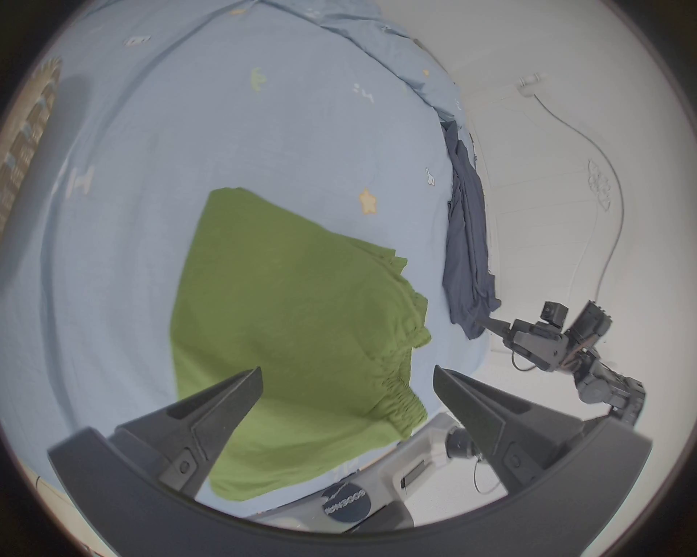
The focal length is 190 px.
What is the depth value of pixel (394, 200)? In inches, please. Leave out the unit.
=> 11.4
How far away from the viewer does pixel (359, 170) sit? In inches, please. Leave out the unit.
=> 9.7
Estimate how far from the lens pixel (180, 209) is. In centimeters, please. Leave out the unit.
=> 12.0
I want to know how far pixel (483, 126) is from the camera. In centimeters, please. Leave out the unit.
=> 69.2
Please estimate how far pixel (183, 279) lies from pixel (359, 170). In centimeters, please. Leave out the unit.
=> 24.8
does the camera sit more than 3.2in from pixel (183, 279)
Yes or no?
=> yes
